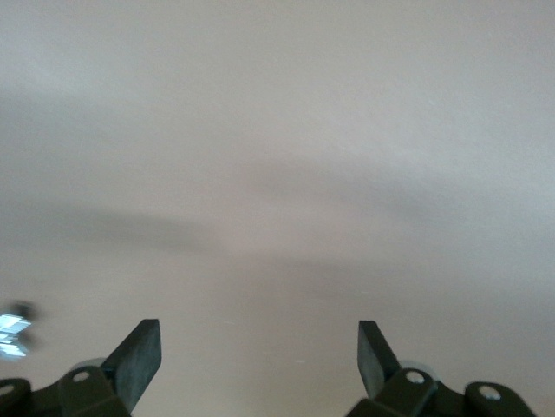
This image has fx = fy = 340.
<question>What's the range from the camera to pixel column 307, row 216 in inches?</question>
<answer>about 12.0 in</answer>
<question>What's the range from the camera to pixel column 502, row 360 in inches?</question>
<answer>about 15.1 in</answer>
<question>What's the range from the camera to pixel column 333, row 165 in inches?</question>
<answer>about 11.7 in</answer>
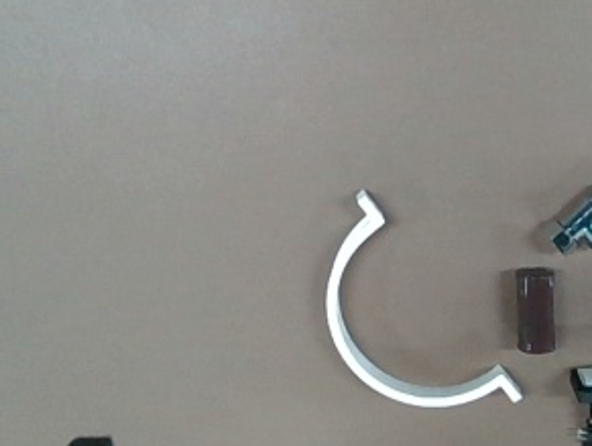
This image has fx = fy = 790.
<question>What's the range from the camera to pixel column 110, row 381 in inches?</question>
<answer>about 25.9 in</answer>
<question>What's the range from the camera to pixel column 277, row 70 in inches?</question>
<answer>about 23.5 in</answer>
<question>What's the range from the camera to pixel column 481, row 379 in inches?</question>
<answer>about 24.1 in</answer>
